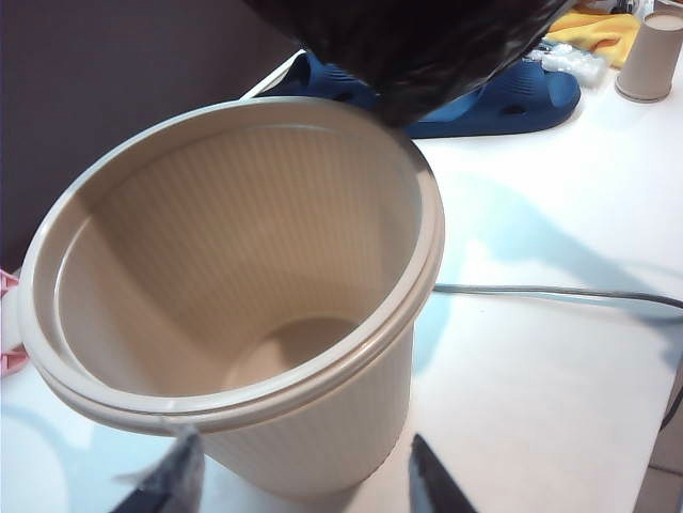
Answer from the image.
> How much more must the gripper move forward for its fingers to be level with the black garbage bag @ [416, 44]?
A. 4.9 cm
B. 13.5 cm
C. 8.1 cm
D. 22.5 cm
D. 22.5 cm
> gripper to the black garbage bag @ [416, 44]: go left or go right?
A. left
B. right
B. right
